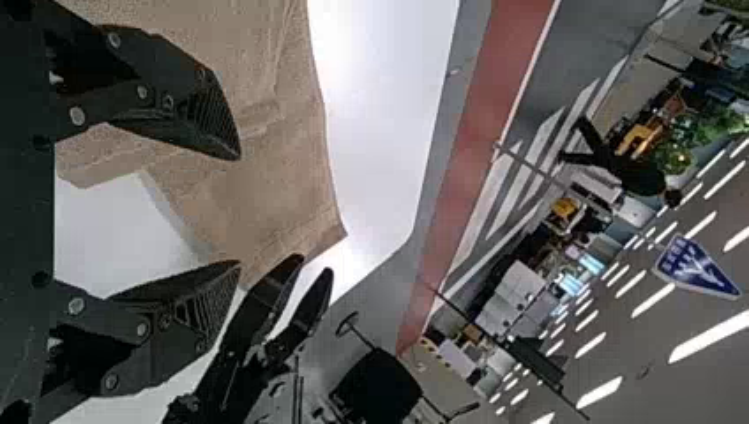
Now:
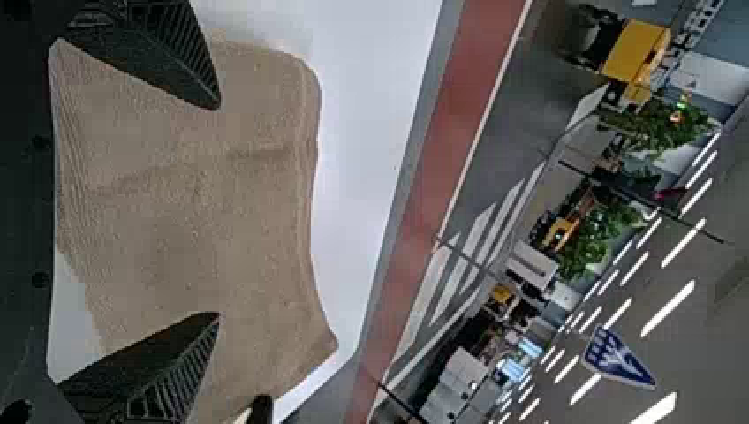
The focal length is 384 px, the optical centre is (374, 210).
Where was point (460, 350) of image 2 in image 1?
[517, 263]
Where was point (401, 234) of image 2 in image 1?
[459, 140]
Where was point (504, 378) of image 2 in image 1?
[561, 292]
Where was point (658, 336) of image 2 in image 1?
[742, 251]
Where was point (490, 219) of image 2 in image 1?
[557, 125]
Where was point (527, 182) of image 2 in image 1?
[602, 83]
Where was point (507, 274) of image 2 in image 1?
[572, 188]
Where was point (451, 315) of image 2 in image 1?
[508, 230]
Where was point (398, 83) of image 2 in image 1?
out of view
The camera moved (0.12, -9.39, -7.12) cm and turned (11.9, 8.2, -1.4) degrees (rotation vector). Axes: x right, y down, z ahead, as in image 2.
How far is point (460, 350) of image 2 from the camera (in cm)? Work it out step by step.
Match in image 1: (517, 263)
Lens distortion: small
Without the rotation = (517, 263) rotated by (-11.9, -8.2, 1.4) degrees = (460, 347)
Disparity in y = 347 − 350 = -3 px, too small to triangulate
Depth ≈ 795.2 cm
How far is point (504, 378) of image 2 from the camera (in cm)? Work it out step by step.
Match in image 1: (561, 292)
Lens distortion: small
Without the rotation = (561, 292) rotated by (-11.9, -8.2, 1.4) degrees = (504, 377)
Disparity in y = 377 − 378 = -1 px, too small to triangulate
Depth ≈ 916.7 cm
